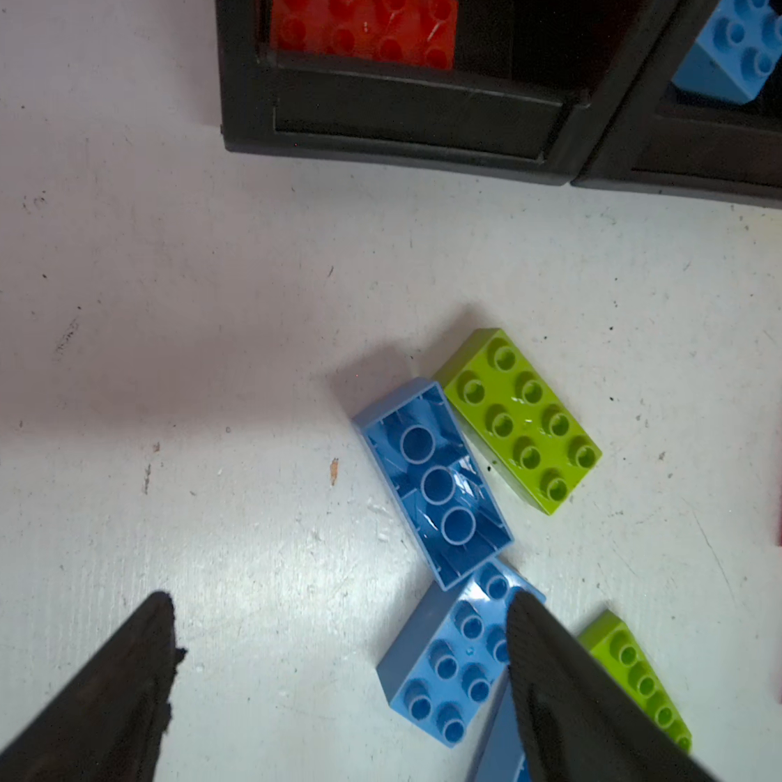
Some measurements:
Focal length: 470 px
In the camera image, does the blue lego at <737, 48> fail to be on the gripper's right?
A) no B) yes
=> A
In a horizontally flipped copy of this photo, which side would the stud-up lime brick at <524, 428> be on compared with the blue lego at <737, 48>, right or left?
A) left B) right
=> B
Is the stud-up lime brick at <524, 428> in the direction the gripper goes when it moves left in the camera image?
A) no B) yes
=> A
